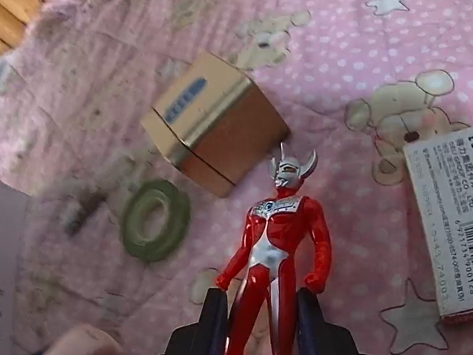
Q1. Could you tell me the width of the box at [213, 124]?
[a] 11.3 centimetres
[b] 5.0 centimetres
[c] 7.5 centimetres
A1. [b]

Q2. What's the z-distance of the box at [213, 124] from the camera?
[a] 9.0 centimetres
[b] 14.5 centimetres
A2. [b]

